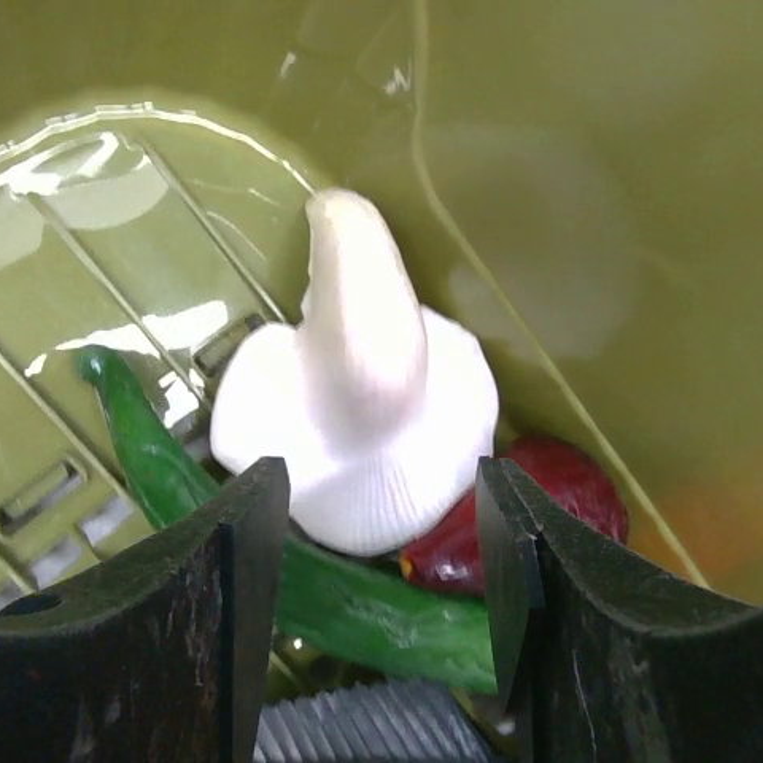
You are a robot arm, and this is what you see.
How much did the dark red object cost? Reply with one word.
Unknown
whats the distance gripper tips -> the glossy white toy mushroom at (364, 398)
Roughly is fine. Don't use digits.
three centimetres
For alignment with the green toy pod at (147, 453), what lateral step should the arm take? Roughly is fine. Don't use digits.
left: six centimetres
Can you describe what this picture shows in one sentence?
A dark gripper reaches into an olive-green container holding a white mushroom, a long green pod-like item and a shiny dark red object.
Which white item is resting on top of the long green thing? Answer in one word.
Mushroom
